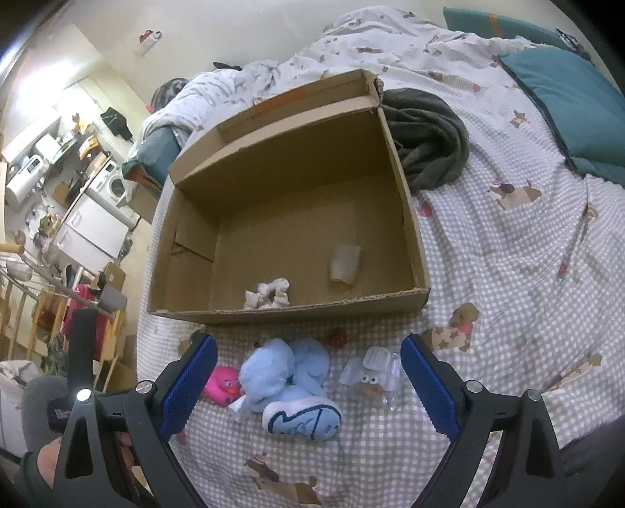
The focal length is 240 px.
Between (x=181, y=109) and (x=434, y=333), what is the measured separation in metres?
0.900

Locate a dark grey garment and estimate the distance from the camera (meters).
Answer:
(430, 137), 0.245 meters

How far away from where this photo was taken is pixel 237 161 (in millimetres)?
254

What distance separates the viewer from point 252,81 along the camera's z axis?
884 mm

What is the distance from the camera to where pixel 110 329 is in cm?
109.5

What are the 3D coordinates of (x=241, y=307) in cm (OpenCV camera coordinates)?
(-8.6, 4.6, 29.2)

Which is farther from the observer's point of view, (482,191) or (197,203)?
(197,203)

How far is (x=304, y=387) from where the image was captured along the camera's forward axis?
0.614ft

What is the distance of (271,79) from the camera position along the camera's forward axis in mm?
900

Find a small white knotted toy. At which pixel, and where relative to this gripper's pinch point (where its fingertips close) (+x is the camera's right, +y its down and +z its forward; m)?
(268, 294), offset (-0.047, -0.010, 0.138)

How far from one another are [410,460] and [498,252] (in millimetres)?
214

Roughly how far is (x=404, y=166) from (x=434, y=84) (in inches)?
13.78

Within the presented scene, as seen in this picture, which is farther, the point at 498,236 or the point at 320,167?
the point at 320,167

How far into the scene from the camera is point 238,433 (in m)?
0.193

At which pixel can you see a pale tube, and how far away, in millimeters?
(345, 263), 245 millimeters

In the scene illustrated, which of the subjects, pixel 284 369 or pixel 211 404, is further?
pixel 211 404

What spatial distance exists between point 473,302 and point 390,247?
0.339 feet

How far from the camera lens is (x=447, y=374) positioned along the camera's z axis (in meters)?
0.074

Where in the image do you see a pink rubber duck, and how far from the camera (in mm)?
(224,384), 208 mm

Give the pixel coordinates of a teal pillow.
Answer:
[574,106]

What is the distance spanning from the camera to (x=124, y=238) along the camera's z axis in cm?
214.8

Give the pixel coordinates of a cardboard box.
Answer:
(414, 250)

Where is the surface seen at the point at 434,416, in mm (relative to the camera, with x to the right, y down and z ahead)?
(47, 55, 70)
